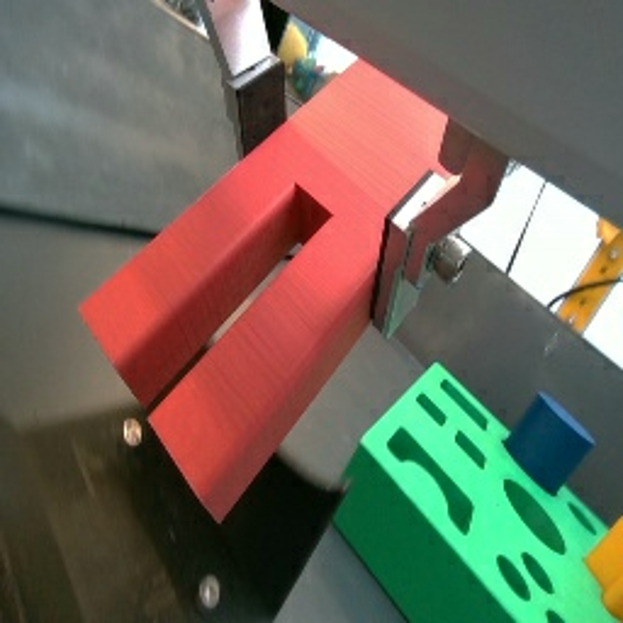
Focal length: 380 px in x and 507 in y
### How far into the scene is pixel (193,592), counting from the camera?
168 mm

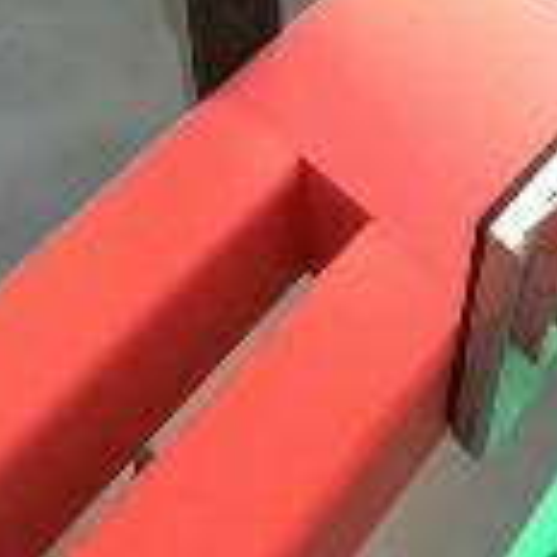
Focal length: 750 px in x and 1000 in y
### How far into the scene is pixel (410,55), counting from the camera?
155 mm

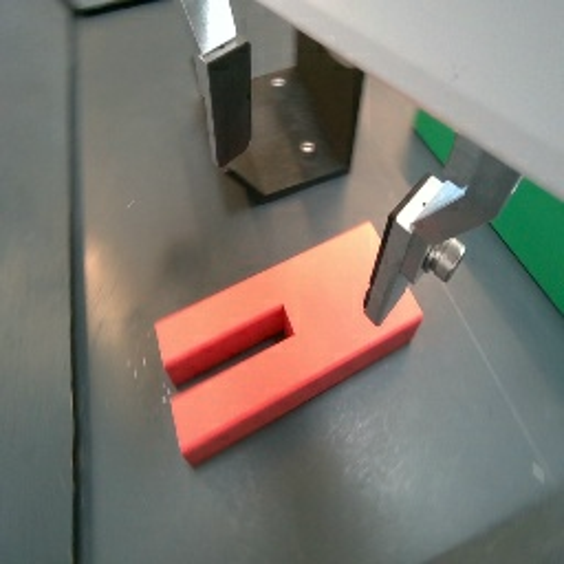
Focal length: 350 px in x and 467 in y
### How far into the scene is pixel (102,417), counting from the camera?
208 mm

